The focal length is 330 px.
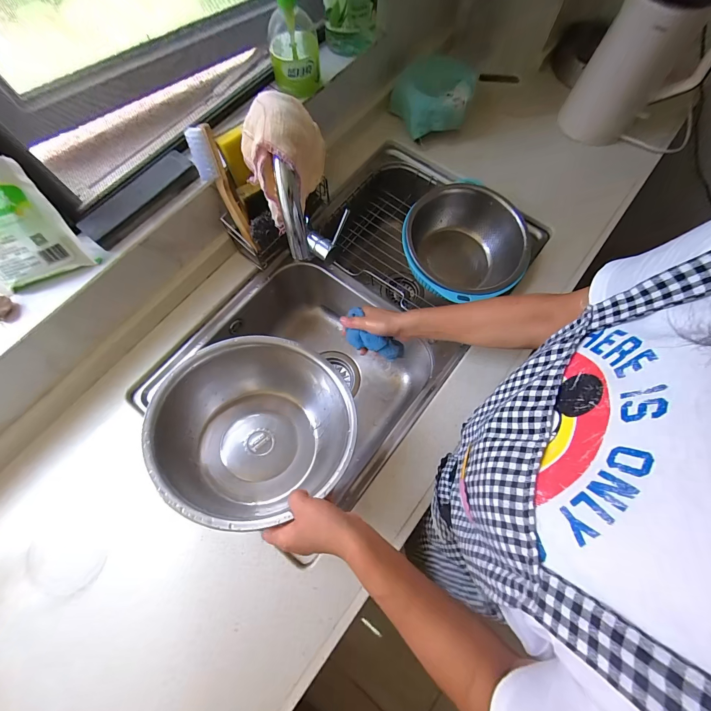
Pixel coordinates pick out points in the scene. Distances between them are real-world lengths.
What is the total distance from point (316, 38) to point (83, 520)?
2.924 ft

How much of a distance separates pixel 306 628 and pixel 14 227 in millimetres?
663

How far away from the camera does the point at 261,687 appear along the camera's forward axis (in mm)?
445

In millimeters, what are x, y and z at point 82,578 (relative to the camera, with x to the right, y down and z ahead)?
(-409, 335, 491)

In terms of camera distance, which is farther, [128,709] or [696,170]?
[696,170]

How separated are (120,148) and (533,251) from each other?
0.83 meters

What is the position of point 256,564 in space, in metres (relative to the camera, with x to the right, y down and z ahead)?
(-0.149, 0.316, 0.493)

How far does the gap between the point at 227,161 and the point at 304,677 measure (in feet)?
2.51

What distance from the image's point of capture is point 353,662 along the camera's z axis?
109.5cm

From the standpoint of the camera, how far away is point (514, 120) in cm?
74.6

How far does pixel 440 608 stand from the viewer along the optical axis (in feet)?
1.05

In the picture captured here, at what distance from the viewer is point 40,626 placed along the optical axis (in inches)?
18.48

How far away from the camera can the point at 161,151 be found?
0.52 m

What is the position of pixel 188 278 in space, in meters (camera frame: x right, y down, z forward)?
(-0.315, -0.145, 0.617)

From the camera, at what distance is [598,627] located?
0.535ft

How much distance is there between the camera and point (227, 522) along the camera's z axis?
14.55 inches

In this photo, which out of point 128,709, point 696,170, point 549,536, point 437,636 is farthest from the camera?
point 696,170

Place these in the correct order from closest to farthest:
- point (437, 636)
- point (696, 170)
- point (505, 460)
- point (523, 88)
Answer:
point (505, 460) < point (437, 636) < point (523, 88) < point (696, 170)

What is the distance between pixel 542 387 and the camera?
0.27 meters

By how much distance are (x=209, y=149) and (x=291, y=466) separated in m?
0.49

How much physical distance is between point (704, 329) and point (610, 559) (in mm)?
148

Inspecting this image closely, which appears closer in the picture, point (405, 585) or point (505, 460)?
point (505, 460)

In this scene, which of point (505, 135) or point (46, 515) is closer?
point (46, 515)
